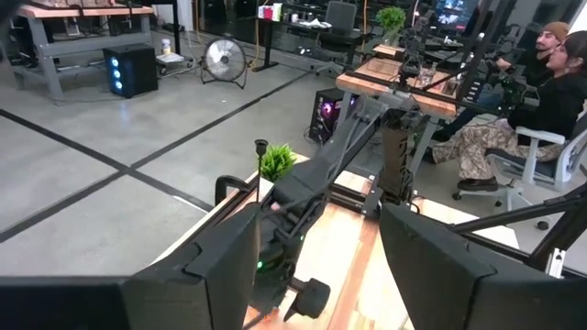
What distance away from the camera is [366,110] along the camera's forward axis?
1.599 ft

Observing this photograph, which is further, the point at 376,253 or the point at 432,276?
the point at 376,253

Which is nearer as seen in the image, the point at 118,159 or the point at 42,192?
the point at 42,192

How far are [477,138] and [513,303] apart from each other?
2.452 meters

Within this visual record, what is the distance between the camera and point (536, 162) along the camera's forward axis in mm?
1910

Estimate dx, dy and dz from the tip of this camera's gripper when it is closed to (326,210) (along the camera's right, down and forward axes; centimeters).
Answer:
(7.9, 10.2, 73.1)

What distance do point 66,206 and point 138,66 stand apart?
1.882 metres

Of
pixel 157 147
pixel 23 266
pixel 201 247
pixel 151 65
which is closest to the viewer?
pixel 201 247

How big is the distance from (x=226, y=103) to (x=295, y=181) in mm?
3304

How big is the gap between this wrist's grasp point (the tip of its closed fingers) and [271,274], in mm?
374

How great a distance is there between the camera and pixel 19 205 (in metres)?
1.776

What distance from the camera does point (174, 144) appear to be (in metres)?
2.616

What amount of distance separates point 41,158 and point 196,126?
1230mm

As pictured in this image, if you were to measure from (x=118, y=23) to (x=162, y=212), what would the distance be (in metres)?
2.428

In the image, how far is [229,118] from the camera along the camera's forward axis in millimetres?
3192

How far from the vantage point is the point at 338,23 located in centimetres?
393.4

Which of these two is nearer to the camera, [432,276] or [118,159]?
[432,276]

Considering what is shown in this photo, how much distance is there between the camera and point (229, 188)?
0.928 metres

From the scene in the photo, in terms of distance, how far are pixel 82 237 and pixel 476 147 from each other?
2622 millimetres

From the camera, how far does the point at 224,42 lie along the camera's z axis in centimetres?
360.9

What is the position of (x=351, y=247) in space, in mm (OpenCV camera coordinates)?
(140, 197, 735)

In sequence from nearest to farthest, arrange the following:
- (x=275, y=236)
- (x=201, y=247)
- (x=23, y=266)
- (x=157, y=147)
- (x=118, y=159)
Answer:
(x=201, y=247), (x=275, y=236), (x=23, y=266), (x=118, y=159), (x=157, y=147)

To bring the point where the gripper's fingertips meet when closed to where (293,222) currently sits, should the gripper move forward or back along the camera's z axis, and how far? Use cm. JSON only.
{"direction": "forward", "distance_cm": 31.4}

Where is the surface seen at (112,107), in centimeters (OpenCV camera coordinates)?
(-186.5, -60.9, 300.4)

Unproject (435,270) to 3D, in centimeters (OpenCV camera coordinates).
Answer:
(3.4, 2.5, 7.3)

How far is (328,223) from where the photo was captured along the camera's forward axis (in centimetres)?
79.6

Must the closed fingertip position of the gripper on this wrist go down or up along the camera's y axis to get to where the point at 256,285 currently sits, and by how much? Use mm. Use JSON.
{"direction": "down", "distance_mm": 160}
